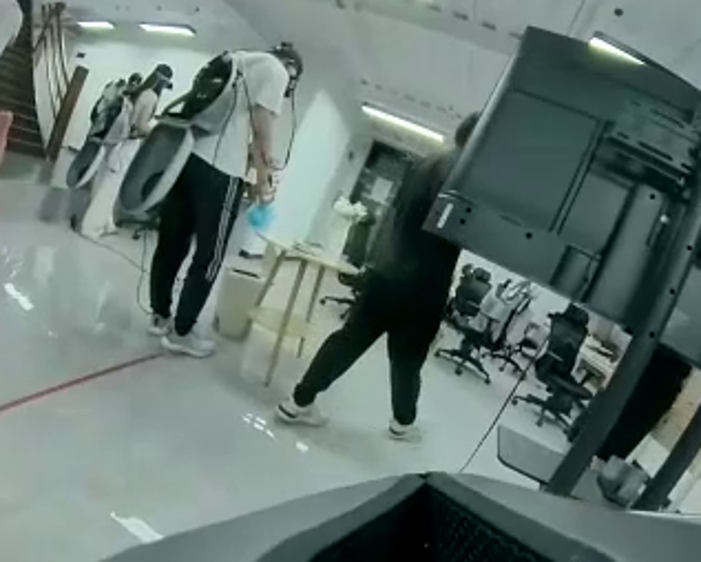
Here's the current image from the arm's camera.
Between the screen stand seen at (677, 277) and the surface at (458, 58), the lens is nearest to the screen stand seen at (677, 277).
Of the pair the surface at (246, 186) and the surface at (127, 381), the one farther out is the surface at (246, 186).
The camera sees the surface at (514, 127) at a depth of 74 centimetres.
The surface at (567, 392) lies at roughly 265 centimetres from the camera.
